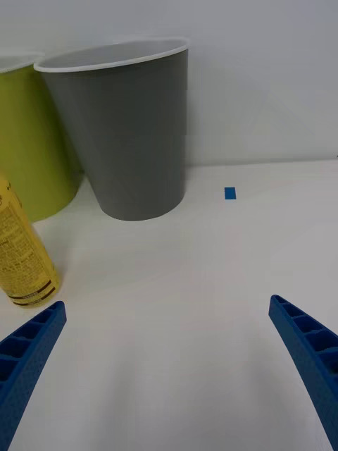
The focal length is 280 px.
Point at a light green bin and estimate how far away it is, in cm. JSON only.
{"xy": [32, 141], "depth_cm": 40.3}
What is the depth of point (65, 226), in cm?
46.0
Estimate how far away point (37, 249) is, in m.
0.31
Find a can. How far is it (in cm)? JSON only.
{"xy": [20, 254], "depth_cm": 29.1}
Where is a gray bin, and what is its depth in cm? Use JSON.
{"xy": [127, 134], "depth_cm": 34.8}
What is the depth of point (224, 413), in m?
0.24
